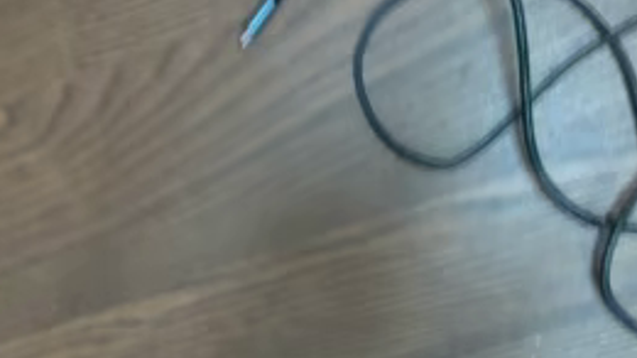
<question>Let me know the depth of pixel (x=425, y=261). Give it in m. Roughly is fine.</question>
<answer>0.41 metres.</answer>
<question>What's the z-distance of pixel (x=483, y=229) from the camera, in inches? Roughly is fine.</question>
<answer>16 inches.</answer>
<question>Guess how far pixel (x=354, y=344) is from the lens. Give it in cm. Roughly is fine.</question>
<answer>41 centimetres.</answer>
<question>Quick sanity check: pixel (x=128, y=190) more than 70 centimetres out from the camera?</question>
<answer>No.</answer>
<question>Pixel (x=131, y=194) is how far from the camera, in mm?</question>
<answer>433 millimetres.</answer>
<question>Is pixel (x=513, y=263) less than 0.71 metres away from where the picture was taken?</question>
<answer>Yes.</answer>
